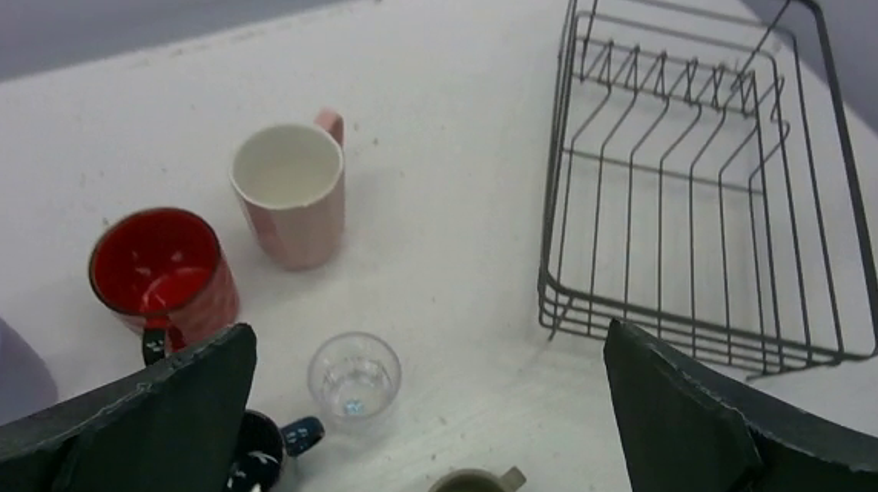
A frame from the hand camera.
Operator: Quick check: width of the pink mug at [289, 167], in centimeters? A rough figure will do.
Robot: About 8 centimeters.
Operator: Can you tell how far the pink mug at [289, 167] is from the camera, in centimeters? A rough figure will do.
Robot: About 47 centimeters.
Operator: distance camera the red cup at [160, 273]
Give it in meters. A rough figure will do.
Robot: About 0.48 meters.
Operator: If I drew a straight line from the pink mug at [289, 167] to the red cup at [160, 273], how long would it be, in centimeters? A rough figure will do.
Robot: About 14 centimeters.
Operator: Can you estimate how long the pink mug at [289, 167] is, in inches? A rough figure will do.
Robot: About 5 inches.
